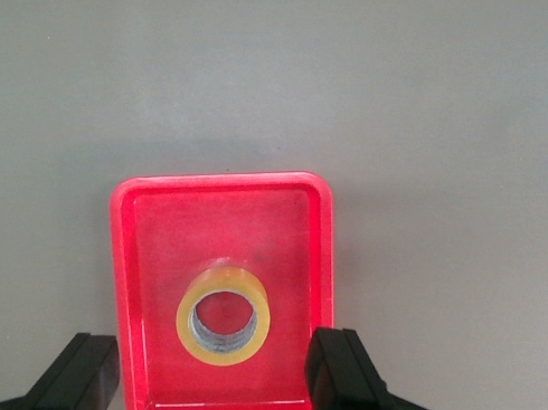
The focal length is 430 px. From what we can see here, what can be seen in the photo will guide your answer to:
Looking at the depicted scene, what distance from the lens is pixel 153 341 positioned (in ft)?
1.826

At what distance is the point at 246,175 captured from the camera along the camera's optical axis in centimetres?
51.8

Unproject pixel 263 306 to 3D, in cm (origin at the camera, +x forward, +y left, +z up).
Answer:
(51.1, 1.3, -12.0)

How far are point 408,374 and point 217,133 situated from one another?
402 mm

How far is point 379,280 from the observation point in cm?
56.4

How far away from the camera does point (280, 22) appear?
1.690ft

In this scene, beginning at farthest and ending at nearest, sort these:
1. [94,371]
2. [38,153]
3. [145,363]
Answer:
[145,363] > [38,153] > [94,371]

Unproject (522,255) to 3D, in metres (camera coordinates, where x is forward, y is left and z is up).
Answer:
(0.570, -0.315, -0.064)

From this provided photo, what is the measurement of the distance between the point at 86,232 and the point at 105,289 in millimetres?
78

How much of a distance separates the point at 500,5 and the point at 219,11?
333 mm

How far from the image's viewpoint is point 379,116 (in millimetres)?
536

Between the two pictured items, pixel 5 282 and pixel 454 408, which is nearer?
pixel 5 282

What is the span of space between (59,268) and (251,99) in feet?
1.065

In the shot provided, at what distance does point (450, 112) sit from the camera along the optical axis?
21.29 inches

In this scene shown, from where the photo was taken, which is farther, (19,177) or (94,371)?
(19,177)

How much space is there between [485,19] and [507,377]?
457 millimetres

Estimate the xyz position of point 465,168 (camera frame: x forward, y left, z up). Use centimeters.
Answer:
(55.1, -23.6, 4.6)

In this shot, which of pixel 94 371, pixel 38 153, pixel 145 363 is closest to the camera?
pixel 94 371

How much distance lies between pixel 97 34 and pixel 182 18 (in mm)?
105

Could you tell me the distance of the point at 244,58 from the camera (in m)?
0.518

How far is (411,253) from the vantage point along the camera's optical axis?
1.841 feet

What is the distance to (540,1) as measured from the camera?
0.531 m

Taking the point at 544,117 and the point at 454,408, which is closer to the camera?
the point at 544,117
